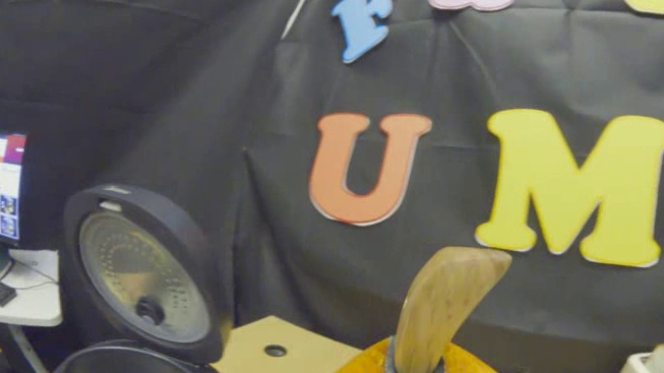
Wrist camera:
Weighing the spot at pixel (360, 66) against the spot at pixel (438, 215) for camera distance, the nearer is the spot at pixel (438, 215).
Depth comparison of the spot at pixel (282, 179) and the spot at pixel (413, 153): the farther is the spot at pixel (282, 179).
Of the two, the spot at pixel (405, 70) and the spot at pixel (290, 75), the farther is the spot at pixel (290, 75).
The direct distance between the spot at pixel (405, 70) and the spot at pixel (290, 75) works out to 41.4 cm.
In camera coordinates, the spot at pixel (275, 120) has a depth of 104.4 cm.
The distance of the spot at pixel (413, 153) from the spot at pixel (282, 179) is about 40.8 cm.
